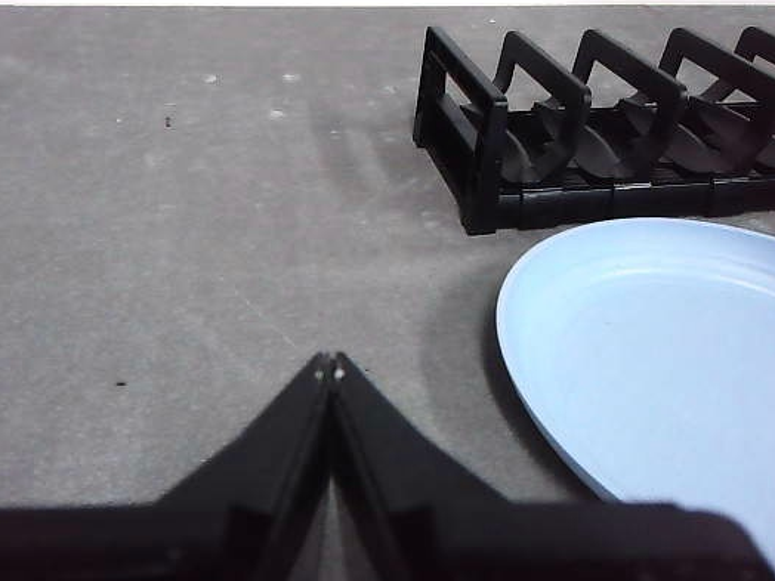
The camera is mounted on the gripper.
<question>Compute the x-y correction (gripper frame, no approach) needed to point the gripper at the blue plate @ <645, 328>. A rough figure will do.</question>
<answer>Move 14 centimetres right and 7 centimetres down.</answer>
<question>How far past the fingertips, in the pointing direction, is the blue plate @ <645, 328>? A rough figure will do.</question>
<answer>Close to 16 centimetres.</answer>
